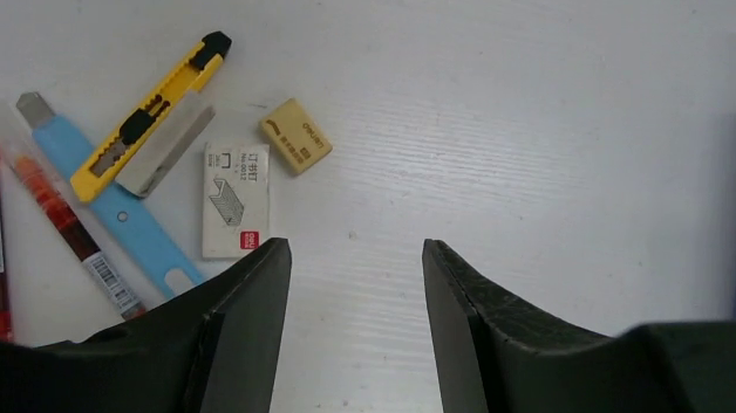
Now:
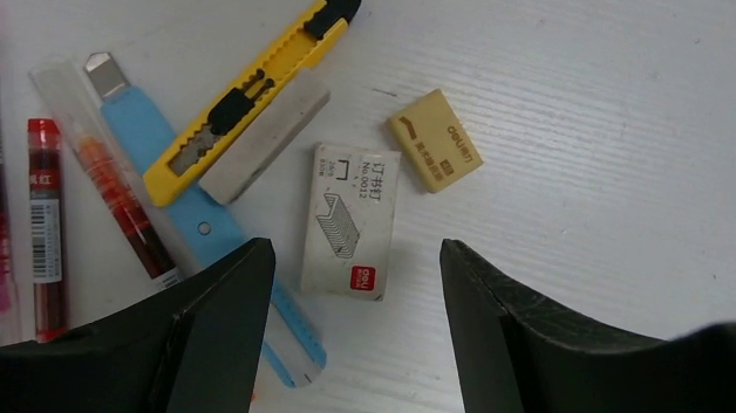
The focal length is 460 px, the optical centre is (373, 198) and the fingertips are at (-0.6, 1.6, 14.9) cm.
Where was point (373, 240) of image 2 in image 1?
[254, 210]
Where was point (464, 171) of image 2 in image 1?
[319, 155]
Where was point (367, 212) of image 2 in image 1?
[247, 190]
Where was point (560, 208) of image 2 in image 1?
[400, 179]
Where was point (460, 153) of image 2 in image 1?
[314, 142]
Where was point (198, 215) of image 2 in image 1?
[117, 207]
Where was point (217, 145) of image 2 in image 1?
[128, 151]
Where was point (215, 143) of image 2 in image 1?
[126, 150]
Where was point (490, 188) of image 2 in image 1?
[342, 167]
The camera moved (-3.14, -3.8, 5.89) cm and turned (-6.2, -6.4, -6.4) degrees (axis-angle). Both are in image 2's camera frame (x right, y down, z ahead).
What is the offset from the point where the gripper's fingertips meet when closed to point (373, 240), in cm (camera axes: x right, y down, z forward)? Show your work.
Same point in image 1: (254, 210)
Lens distortion: small
Without the rotation = (254, 210) rotated by (6.2, 6.4, 6.4) degrees = (309, 150)
Shift in y = 150 - 240 = -90 px
Pixels from centre = 150 - 198 = -48 px
Depth = (focal length * move down - pixels from centre * move ahead) / shift = (460 * (-3.8) - (-48) * 5.89) / (-90) = (-1748 - (-282.72)) / (-90) = -1465.28 / (-90) = 16.3 cm
Right of the camera = (x - centre x) * depth / focal length = (373 - 373) * 16.3 / 460 = 0.0 cm
Down from the camera = (y - centre y) * depth / focal length = (240 - 198) * 16.3 / 460 = 1.5 cm
From the fingertips = (right, down, depth) - fingertips = (0.0, 1.5, 16.3) - (-0.6, 1.6, 14.9) = (0.6, -0.1, 1.4) cm
Between the fingers? maybe
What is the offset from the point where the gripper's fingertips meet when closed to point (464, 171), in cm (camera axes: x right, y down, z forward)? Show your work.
Same point in image 1: (319, 155)
Lens distortion: small
Without the rotation = (319, 155) rotated by (6.2, 6.4, 6.4) degrees = (378, 102)
Shift in x = 378 - 464 = -86 px
Pixels from centre = 378 - 373 = 5 px
Depth = (focal length * move right - pixels from centre * move ahead) / shift = (460 * (-3.14) - 5 * 5.89) / (-86) = (-1444.4 - 29.45) / (-86) = -1473.85 / (-86) = 17.1 cm
Right of the camera = (x - centre x) * depth / focal length = (464 - 373) * 17.1 / 460 = 3.4 cm
Down from the camera = (y - centre y) * depth / focal length = (171 - 198) * 17.1 / 460 = -1.0 cm
From the fingertips = (right, down, depth) - fingertips = (3.4, -1.0, 17.1) - (-0.6, 1.6, 14.9) = (4.0, -2.6, 2.2) cm
Between the fingers? no
